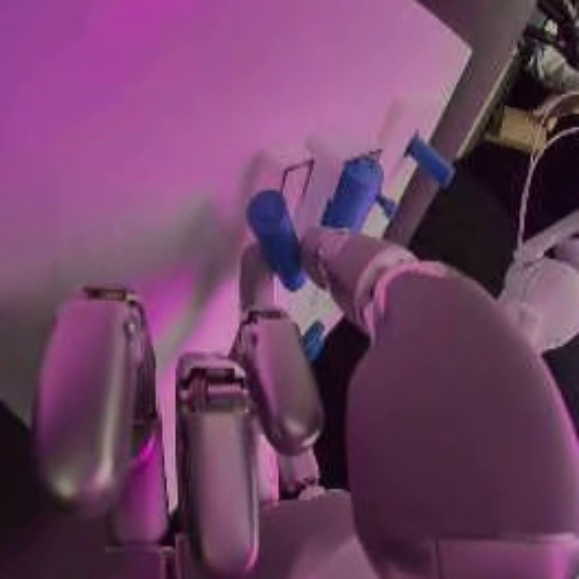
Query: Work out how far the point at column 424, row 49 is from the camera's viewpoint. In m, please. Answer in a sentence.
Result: Along the camera's viewing axis, the point at column 424, row 49 is 0.163 meters out.
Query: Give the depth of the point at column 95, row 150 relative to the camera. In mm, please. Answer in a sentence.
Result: From the lens, the point at column 95, row 150 is about 64 millimeters away.
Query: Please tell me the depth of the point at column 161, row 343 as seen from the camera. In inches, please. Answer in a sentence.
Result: Along the camera's viewing axis, the point at column 161, row 343 is 5.1 inches out.
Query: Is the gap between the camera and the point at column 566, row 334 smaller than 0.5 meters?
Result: yes
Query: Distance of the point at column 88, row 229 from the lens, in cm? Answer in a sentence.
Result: The point at column 88, row 229 sits 7.4 centimeters from the camera.
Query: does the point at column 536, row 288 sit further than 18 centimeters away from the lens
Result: yes
